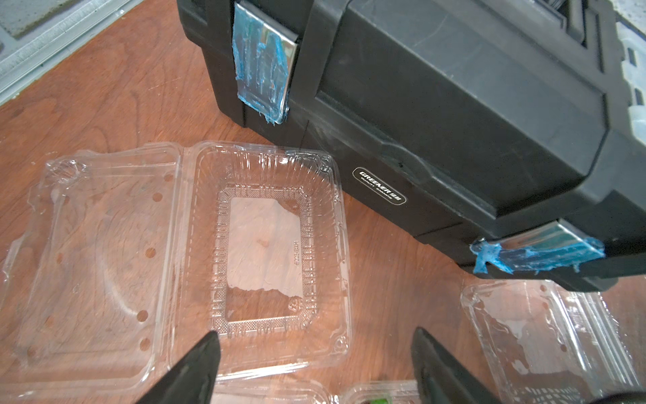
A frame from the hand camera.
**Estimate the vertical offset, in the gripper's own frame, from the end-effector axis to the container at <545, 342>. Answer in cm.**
down: 18.2 centimeters

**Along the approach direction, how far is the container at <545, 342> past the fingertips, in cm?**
11.6 centimeters

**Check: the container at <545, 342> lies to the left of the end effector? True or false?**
false

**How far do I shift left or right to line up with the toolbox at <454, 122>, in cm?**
right: 8.3 centimeters

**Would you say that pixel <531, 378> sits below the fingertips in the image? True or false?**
true

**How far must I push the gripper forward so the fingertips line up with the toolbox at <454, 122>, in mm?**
83 millimeters

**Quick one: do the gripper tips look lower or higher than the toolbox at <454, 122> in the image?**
lower

